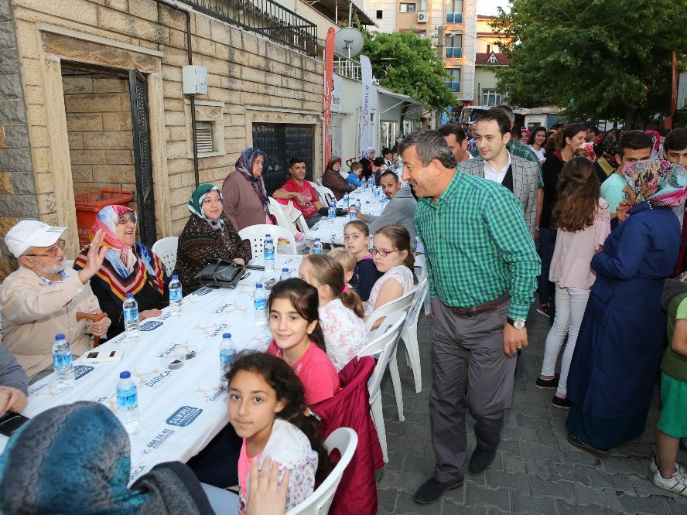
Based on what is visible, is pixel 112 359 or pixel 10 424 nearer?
pixel 10 424

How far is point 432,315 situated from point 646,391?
151 centimetres

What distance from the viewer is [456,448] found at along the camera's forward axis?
282 cm

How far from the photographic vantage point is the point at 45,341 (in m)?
2.92

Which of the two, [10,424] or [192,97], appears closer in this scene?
[10,424]

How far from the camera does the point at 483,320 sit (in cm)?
260

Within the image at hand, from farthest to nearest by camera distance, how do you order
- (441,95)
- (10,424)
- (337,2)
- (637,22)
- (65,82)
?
(441,95) → (337,2) → (637,22) → (65,82) → (10,424)

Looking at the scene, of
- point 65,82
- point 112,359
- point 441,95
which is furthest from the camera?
point 441,95

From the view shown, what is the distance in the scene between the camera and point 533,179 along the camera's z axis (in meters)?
4.02

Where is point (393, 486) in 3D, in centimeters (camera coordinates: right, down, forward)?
(30, 136, 287)

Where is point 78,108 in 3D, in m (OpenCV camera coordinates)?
(-3.27, -1.84, 6.03)

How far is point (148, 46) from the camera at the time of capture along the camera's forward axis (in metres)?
5.92

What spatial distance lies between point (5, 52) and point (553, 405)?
213 inches

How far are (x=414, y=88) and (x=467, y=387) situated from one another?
931 inches

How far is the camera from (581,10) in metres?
15.9

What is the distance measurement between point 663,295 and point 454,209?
53.8 inches

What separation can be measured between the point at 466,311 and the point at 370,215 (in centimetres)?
434

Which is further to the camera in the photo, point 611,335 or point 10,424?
point 611,335

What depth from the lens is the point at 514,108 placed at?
119 ft

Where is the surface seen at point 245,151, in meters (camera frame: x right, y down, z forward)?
(-1.19, -1.29, 5.90)

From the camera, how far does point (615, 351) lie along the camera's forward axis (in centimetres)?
294

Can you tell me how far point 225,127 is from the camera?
7.81 m

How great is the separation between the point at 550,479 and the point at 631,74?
1672 cm
